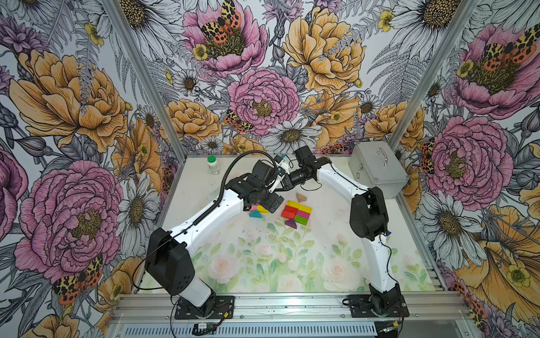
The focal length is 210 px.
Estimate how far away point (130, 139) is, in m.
0.83
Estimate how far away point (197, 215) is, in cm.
49.1
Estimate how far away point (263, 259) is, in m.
0.86
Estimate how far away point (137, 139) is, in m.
0.88
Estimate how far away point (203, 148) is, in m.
1.24
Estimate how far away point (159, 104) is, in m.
0.99
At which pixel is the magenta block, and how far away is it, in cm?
(301, 213), 99.3 cm
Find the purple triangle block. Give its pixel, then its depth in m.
(290, 222), 0.951 m
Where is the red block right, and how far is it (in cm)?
(292, 209), 100.4 cm
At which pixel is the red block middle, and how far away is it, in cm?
(285, 213), 98.4 cm
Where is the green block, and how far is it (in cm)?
(298, 219), 97.8 cm
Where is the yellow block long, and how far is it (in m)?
(301, 207), 1.013 m
